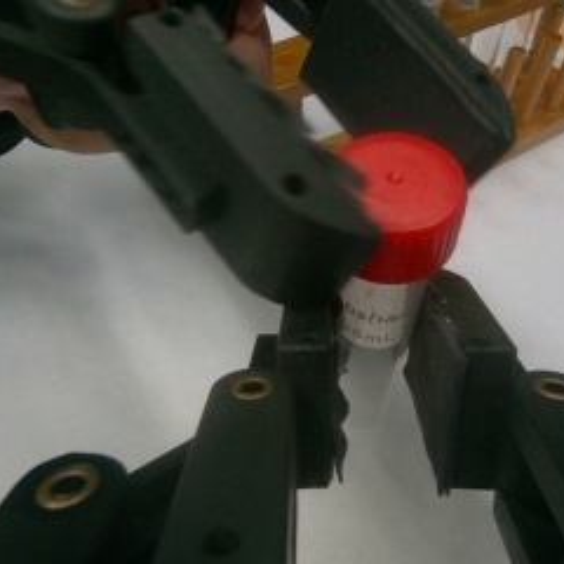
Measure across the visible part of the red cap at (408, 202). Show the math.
Actual span ≈ 2.3 cm
Endpoints: (400, 136), (419, 278)
Span in the image = √((419 − 400)² + (278 − 136)²) = 143 px
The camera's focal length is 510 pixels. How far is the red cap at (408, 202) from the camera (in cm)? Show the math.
Distance = focal length × actual span / span in the image = 510 × 2.3 / 143 = 8.2 cm
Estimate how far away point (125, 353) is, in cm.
23.8
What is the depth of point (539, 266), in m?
0.27
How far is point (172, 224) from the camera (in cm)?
28.8
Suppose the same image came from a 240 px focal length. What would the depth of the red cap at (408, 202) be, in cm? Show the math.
Distance = focal length × actual span / span in the image = 240 × 2.3 / 143 = 3.9 cm
